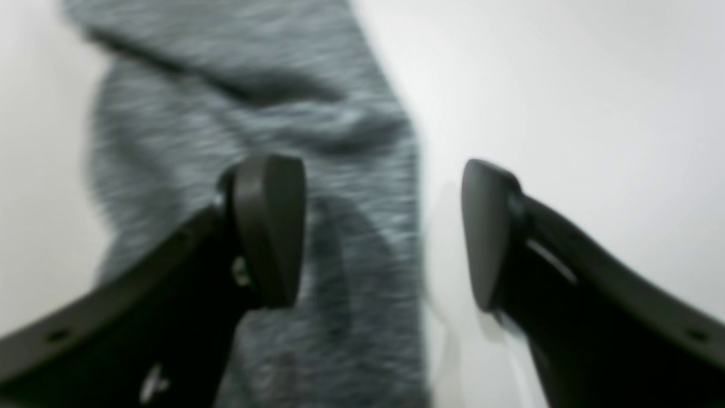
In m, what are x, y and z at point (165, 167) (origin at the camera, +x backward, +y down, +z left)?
(-0.127, -0.012, 0.067)

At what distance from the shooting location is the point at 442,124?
0.401 feet

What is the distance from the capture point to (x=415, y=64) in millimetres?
129

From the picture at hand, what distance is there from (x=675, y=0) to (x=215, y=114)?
16.0 cm

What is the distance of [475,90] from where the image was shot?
0.123 metres

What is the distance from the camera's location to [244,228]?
8.1 cm

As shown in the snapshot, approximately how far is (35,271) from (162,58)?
0.101m

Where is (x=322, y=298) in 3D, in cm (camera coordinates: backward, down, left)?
(-10.9, 2.9, 1.2)

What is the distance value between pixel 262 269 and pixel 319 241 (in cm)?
3.1

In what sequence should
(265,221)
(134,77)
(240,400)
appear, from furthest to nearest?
(134,77)
(240,400)
(265,221)

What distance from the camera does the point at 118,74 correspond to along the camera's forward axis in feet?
0.469

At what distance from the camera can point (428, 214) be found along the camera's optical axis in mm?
112

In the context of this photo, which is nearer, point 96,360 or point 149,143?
point 96,360

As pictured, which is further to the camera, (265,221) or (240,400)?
(240,400)

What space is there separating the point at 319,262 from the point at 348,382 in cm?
3.6

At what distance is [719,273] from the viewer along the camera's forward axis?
96 mm

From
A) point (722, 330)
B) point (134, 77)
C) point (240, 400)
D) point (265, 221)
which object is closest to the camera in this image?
point (722, 330)

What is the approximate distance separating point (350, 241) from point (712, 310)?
10.6 centimetres

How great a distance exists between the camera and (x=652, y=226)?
0.103 meters

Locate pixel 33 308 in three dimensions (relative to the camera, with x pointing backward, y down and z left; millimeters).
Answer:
(-148, 42, 130)

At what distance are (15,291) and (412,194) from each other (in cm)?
16.6

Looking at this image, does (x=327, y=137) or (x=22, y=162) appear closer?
(x=327, y=137)

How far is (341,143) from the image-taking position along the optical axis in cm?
11.7
